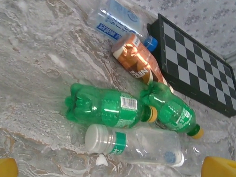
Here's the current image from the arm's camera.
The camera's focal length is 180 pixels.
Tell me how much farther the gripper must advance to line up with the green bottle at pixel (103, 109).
16 cm
